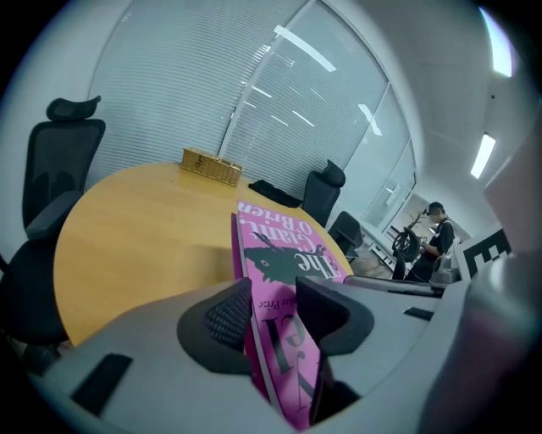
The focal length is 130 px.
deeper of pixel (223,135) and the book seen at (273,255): Pixel (223,135)
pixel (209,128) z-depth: 24 inches
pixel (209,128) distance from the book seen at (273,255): 32 inches
